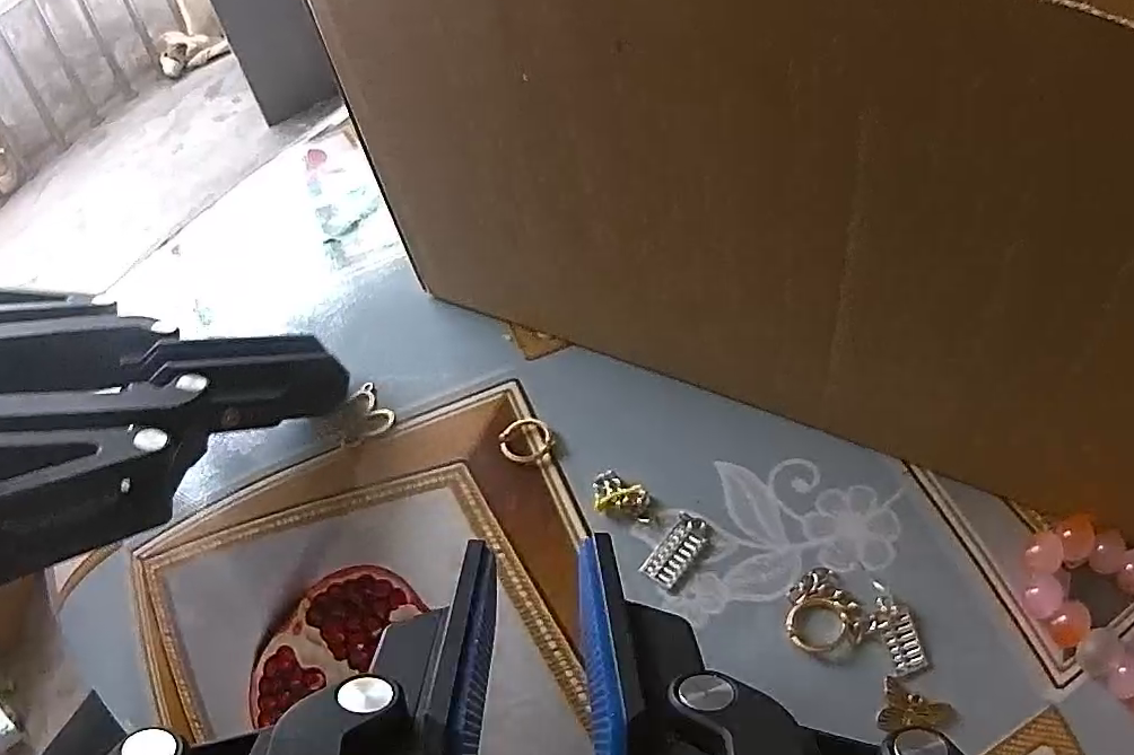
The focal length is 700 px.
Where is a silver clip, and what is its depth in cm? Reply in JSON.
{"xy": [675, 552], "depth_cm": 14.4}
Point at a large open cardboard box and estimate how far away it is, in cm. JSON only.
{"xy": [862, 194], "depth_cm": 9.4}
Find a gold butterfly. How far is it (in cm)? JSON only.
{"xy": [918, 710], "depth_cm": 11.0}
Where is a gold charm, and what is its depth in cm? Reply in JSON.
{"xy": [619, 495], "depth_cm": 15.3}
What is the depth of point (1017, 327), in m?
0.09
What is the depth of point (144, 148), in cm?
157.3
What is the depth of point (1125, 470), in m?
0.10
